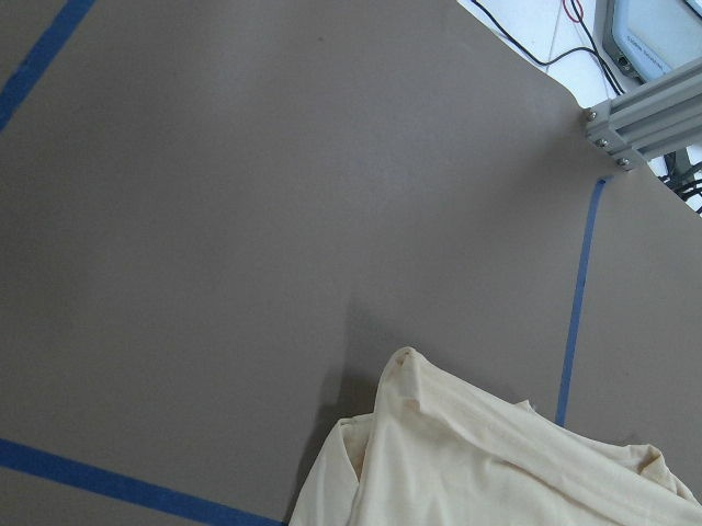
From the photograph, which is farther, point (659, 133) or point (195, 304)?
point (659, 133)

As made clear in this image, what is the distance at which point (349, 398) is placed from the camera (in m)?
0.297

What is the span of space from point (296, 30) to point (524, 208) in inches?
8.57

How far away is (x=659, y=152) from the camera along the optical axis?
1.486 feet

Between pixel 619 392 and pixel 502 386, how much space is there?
0.133 metres

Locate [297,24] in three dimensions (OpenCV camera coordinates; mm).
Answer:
(-35, -156, 328)

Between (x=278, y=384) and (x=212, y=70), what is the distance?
0.594ft

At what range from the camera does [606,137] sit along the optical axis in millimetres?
458

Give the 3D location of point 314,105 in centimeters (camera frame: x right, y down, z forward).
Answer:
(-2.4, -10.2, 32.3)

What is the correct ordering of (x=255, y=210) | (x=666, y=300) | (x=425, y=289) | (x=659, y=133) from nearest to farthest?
(x=255, y=210) < (x=425, y=289) < (x=659, y=133) < (x=666, y=300)

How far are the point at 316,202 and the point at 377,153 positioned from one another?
0.061m

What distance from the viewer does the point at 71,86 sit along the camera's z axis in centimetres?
25.2

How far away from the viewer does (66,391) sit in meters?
0.226

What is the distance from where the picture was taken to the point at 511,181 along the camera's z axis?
0.405 m

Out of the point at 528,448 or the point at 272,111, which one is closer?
the point at 272,111

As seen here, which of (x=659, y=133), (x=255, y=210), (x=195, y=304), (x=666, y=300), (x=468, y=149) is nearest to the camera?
(x=195, y=304)

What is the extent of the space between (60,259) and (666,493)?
47.1cm

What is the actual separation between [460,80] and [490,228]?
0.119m

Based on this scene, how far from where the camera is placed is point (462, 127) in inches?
15.25

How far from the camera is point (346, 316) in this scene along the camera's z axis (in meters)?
0.306

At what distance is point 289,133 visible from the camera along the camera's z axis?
310mm

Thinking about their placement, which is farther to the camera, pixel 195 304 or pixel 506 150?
pixel 506 150

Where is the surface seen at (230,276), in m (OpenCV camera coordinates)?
(-0.065, 0.006, 0.275)
